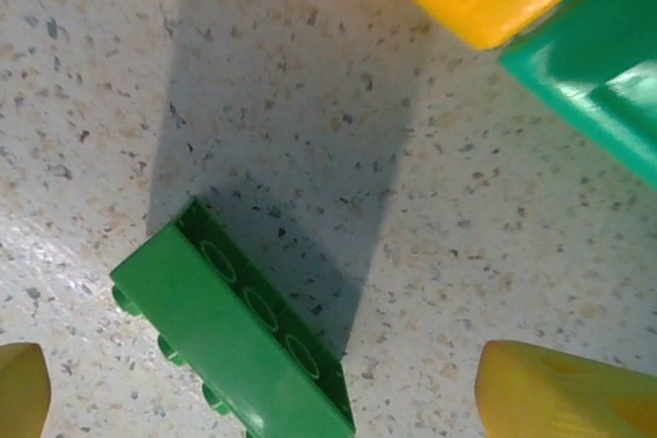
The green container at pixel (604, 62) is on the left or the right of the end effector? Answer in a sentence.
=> Aligning the TCP with the green container at pixel (604, 62) requires a shift to the right.
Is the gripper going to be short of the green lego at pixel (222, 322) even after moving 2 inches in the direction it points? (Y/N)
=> N
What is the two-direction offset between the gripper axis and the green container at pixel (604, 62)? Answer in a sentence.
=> In the end effector's frame, pointing the fingers straight at the green container at pixel (604, 62) calls for a shift of 2.4 inches right and 1.9 inches up.
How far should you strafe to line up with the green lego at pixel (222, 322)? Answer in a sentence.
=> I need to move sideways to line up with the green lego at pixel (222, 322), and the move is 0.3 inches left.
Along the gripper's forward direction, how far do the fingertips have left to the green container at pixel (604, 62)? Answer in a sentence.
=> The approach-axis offset between the TCP and the green container at pixel (604, 62) is 1.0 inches.
